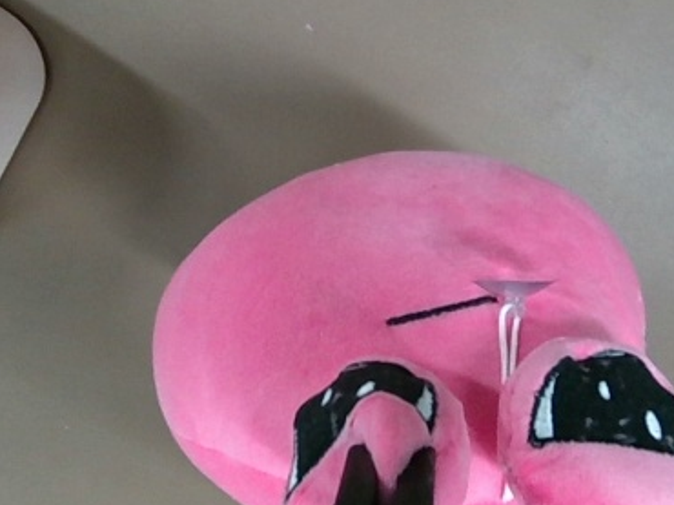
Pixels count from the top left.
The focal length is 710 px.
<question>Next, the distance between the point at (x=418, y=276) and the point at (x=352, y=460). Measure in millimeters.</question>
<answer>93</answer>
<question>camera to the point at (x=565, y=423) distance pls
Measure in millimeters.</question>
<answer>174</answer>
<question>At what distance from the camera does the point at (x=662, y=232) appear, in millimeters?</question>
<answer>478</answer>
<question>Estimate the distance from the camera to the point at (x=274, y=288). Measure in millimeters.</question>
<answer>243</answer>
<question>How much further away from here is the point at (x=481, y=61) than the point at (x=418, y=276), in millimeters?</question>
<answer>236</answer>
